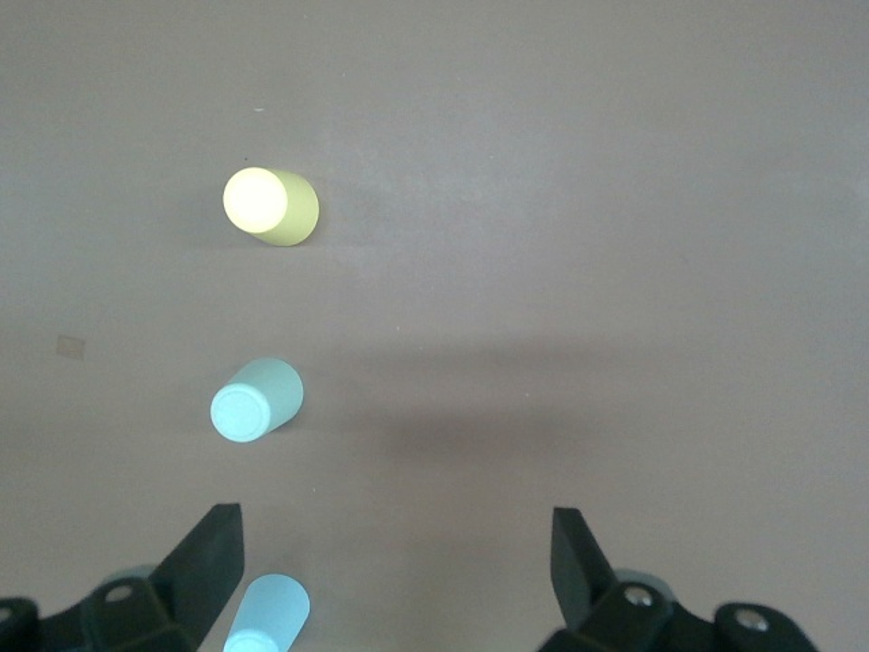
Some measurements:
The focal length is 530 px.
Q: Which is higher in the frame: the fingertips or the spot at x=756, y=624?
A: The fingertips.
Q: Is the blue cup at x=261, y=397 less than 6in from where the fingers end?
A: No.
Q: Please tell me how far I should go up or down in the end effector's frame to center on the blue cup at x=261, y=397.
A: Down 1.6in.
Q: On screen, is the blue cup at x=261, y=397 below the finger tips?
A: No.
